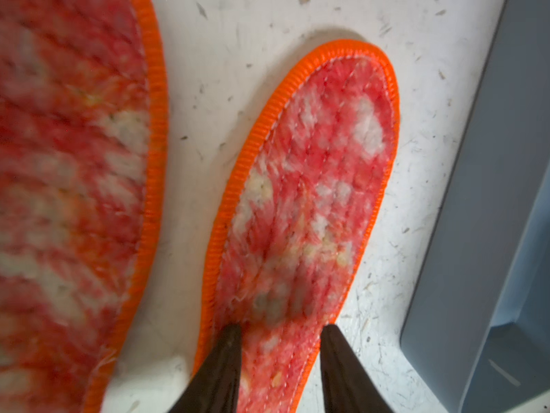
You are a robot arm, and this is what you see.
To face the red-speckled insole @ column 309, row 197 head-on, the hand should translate 1.1 centimetres to the right and 4.8 centimetres up.
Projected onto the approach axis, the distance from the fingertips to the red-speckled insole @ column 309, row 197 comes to 2.4 centimetres.
